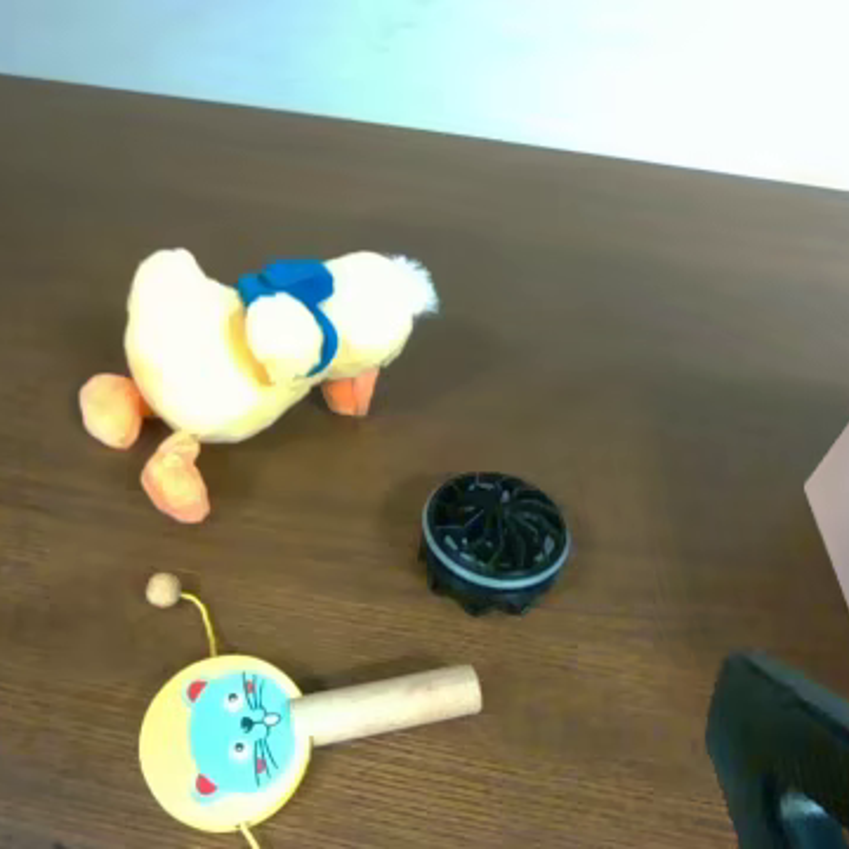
**Question:** If a laser pointer's dot moved from the black round wheel-like toy to the yellow cat-face rattle on a screen displaying this picture, would it travel left or right?
**Answer:** left

**Question:** Is it false that the yellow plush duck sits left of the photo's centre?
**Answer:** no

**Question:** Putting the black round wheel-like toy and the yellow cat-face rattle in a lunchbox without changing their sideways order in the image, on which side does the yellow cat-face rattle end up: right or left?
**Answer:** left

